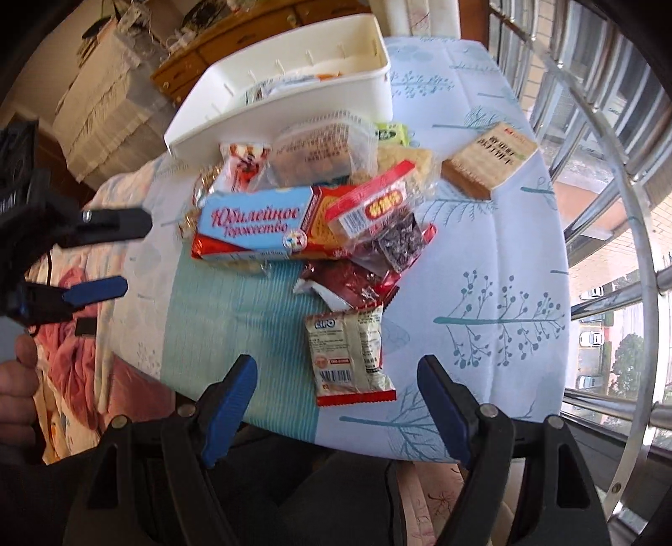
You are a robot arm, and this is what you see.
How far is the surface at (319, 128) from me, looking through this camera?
20.6 centimetres
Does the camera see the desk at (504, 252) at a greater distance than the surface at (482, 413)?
Yes
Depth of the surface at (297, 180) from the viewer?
22.0 centimetres
